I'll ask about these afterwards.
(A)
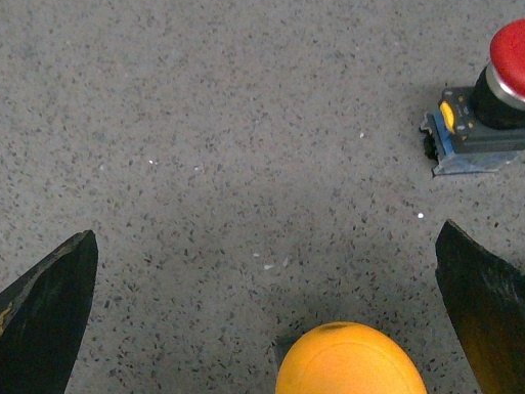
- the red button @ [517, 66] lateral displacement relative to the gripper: Right 97 millimetres.
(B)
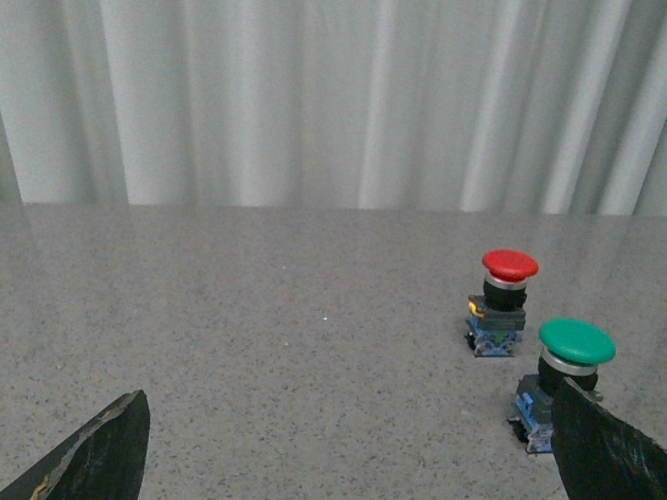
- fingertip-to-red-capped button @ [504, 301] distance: 285 millimetres.
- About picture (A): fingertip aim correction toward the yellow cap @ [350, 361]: Right 24 millimetres / down 27 millimetres.
